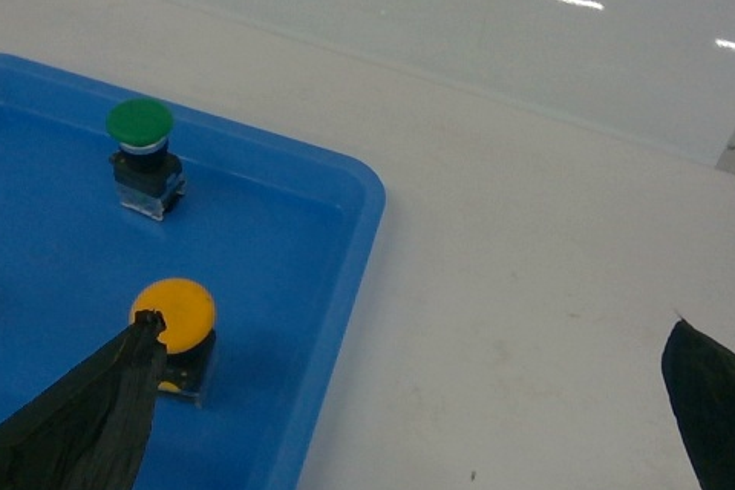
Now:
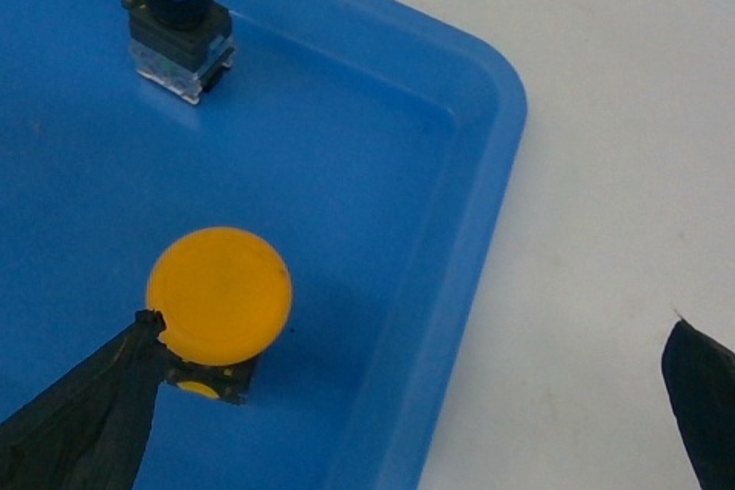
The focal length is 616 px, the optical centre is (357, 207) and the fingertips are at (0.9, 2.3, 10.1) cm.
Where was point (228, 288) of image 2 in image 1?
[177, 310]
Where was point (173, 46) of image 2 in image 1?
[143, 183]
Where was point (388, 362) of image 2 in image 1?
[296, 372]
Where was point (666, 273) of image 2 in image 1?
[502, 301]
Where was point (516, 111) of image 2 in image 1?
[377, 199]
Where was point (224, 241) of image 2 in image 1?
[173, 285]
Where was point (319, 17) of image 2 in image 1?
[243, 155]
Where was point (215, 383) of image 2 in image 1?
[176, 380]
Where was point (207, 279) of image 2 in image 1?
[164, 306]
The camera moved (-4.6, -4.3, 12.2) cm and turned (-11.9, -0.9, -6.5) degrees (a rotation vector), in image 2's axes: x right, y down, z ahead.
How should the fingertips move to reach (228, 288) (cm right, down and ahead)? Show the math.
Same point in image 1: (177, 310)
Lens distortion: small
With the camera's turn undone = (177, 310) rotated by (11.9, 0.9, 6.5) degrees = (186, 161)
Disparity in y = 161 - 288 = -127 px
Pixels from centre = 161 - 207 = -46 px
Depth = (focal length × move down - pixels from centre × move ahead) / disparity = (616 × (-4.3) - (-46) × 12.2) / (-127) = (-2648.8 - (-561.2)) / (-127) = -2087.6 / (-127) = 16.4 cm
Right of the camera = (x - centre x) × depth / focal length = (228 - 357) × 16.4 / 616 = -3.4 cm
Down from the camera = (y - centre y) × depth / focal length = (288 - 207) × 16.4 / 616 = 2.2 cm
Offset = (right, down, depth) - fingertips = (-3.4, 2.2, 16.4) - (0.9, 2.3, 10.1) = (-4.3, -0.1, 6.3) cm
If I closed now, would that point be between the fingertips? no
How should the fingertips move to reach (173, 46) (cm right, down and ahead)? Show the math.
Same point in image 1: (143, 183)
Lens distortion: small, but there's too little parallax to triangulate reliably
Depth ≈ 24.2 cm
Right of the camera = (x - centre x) × depth / focal length = (173 - 357) × 24.2 / 616 = -7.2 cm
Down from the camera = (y - centre y) × depth / focal length = (46 - 207) × 24.2 / 616 = -6.3 cm
Offset = (right, down, depth) - fingertips = (-7.2, -6.3, 24.2) - (0.9, 2.3, 10.1) = (-8.1, -8.6, 14.1) cm
If I closed now, would that point be between the fingertips? no
